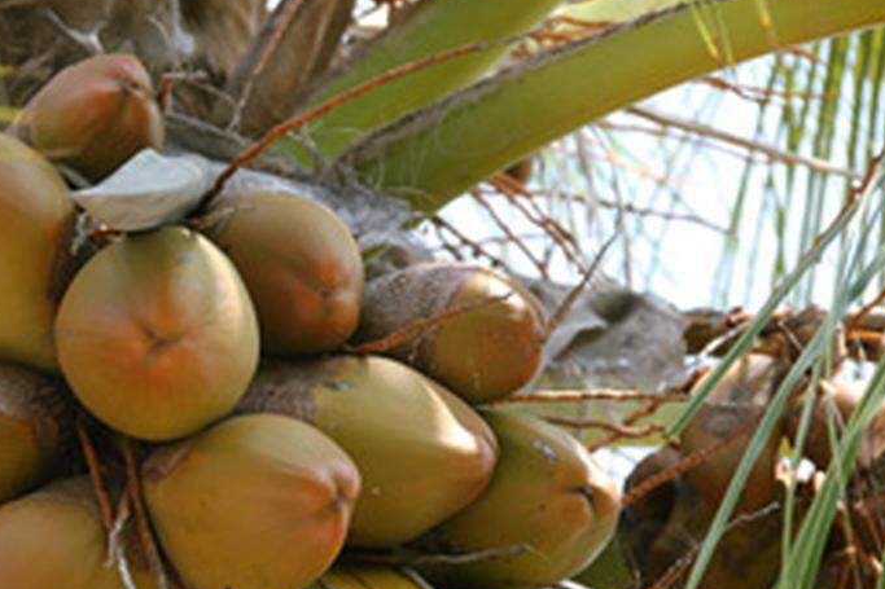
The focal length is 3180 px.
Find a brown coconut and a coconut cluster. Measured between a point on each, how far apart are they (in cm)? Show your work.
Brown coconut: pixel (388, 438), depth: about 243.2 cm
Coconut cluster: pixel (193, 521), depth: about 232.3 cm
Offset in the image plane: about 16.1 cm
Depth offset = 243.2 - 232.3 = 10.9 cm
Straight-line distance = sqrt(offset in the image plane^2 + depth offset^2) = sqrt(16.1^2 + 10.9^2) = 19.4 cm
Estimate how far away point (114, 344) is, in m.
2.294
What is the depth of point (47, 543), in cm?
231.6
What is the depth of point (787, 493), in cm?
267.5
